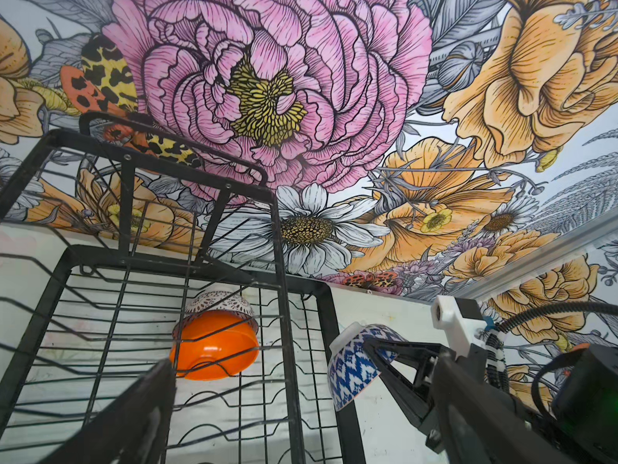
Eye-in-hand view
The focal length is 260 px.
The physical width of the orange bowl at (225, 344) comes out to 10.2 cm.
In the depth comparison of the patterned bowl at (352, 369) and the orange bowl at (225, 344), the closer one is the patterned bowl.
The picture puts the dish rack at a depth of 34.5 cm.
